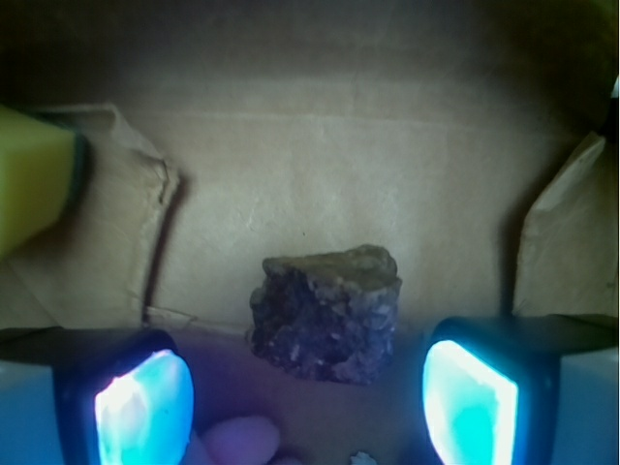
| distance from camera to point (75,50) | 8.1 centimeters |
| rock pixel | (328,313) |
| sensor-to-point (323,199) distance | 9.2 centimeters |
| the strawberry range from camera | no strawberry in view |
